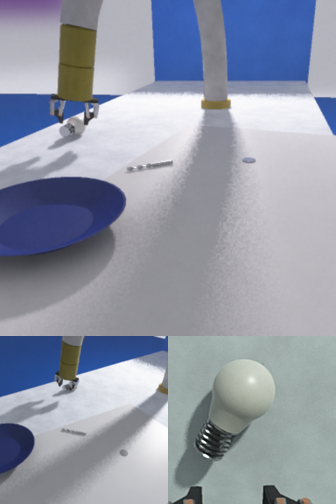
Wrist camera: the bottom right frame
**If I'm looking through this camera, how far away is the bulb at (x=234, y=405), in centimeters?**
Roughly 15.8cm.

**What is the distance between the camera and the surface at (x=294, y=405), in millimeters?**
Roughly 200mm.

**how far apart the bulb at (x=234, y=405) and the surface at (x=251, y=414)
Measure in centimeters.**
Roughly 1.3cm.

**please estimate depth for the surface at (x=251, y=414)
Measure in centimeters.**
Roughly 16.4cm.

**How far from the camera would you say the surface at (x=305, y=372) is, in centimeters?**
Roughly 19.3cm.

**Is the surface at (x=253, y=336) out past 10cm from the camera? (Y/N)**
Y.

